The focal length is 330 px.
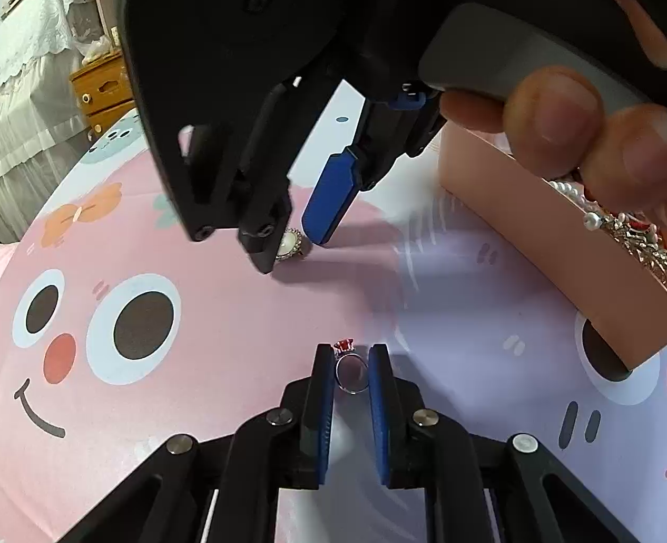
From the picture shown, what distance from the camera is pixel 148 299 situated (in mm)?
160

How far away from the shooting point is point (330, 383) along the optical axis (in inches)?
3.76

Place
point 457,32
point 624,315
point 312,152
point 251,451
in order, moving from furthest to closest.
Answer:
point 312,152 → point 624,315 → point 251,451 → point 457,32

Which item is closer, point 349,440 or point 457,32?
point 457,32

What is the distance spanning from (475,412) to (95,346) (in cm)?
19.5

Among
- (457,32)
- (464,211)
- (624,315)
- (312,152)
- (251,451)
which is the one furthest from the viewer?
(312,152)

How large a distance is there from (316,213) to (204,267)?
70 millimetres

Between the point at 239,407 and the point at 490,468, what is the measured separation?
9.8 cm

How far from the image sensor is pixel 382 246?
169 mm

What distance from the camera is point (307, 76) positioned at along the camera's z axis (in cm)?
6.1

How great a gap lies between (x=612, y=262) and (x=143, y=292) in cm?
24.0

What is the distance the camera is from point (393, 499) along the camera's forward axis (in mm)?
96

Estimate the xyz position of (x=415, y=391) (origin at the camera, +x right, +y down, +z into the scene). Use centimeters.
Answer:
(2.5, 3.7, 9.2)

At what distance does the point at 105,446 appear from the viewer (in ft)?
0.36

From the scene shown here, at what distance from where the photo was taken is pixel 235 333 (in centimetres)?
14.4

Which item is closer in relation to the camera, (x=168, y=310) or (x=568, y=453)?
(x=568, y=453)

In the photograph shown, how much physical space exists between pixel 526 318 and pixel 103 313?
9.10 inches

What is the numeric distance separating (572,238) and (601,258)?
18mm

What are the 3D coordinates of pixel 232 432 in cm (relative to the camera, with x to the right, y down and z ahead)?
(-4.2, 6.5, 11.6)

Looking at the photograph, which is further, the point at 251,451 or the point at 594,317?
the point at 594,317

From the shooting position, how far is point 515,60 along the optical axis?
0.04 metres

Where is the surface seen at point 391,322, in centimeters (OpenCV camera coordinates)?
(2.6, 2.2, 14.1)

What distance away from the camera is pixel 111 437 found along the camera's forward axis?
4.44 inches
